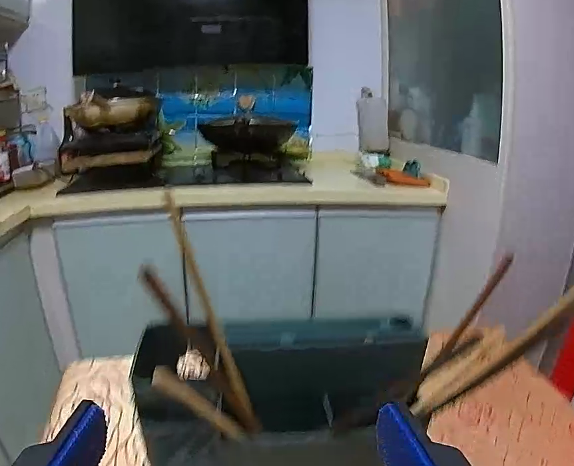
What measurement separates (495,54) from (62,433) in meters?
1.08

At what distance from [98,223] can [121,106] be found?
37.1 cm

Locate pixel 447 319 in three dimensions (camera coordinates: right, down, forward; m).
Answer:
(0.479, 0.237, 1.129)

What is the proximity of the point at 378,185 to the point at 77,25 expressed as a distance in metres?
1.18

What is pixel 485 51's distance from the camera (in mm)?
893

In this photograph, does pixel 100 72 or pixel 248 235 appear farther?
pixel 100 72

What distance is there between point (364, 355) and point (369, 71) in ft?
4.92

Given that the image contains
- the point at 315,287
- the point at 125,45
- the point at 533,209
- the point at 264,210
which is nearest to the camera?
the point at 533,209

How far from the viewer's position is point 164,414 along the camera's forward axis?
0.23m

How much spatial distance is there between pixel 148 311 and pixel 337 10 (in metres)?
1.32

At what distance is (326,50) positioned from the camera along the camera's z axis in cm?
150.6

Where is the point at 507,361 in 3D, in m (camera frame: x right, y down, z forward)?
(0.145, 0.076, 0.229)

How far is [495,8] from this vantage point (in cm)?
80.7

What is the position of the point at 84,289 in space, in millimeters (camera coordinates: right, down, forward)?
(-580, 149, 1070)

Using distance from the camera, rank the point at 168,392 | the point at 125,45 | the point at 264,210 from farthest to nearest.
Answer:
the point at 125,45, the point at 264,210, the point at 168,392

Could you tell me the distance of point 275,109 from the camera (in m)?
1.55

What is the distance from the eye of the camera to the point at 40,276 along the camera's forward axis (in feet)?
3.39

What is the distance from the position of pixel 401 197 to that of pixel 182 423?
1.00m

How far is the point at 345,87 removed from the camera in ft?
5.13

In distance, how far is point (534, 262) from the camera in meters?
0.94

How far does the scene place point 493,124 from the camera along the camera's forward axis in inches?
35.72

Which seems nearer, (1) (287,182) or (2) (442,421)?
(2) (442,421)
